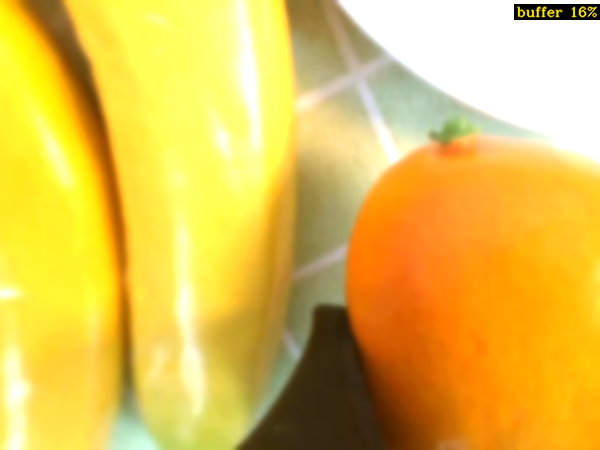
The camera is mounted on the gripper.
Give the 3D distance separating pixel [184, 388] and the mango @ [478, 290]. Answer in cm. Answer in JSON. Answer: {"estimate_cm": 6.8}
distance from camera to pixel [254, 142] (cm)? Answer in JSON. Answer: {"estimate_cm": 10.1}
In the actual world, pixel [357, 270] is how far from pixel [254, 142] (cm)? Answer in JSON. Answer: {"estimate_cm": 2.9}
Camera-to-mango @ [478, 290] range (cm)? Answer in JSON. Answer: {"estimate_cm": 7.8}
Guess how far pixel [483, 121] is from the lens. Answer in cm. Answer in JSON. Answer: {"estimate_cm": 13.1}
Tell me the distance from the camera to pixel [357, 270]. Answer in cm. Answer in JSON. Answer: {"estimate_cm": 9.3}
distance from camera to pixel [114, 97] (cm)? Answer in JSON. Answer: {"estimate_cm": 9.9}
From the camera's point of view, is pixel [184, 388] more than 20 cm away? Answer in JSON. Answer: {"estimate": false}
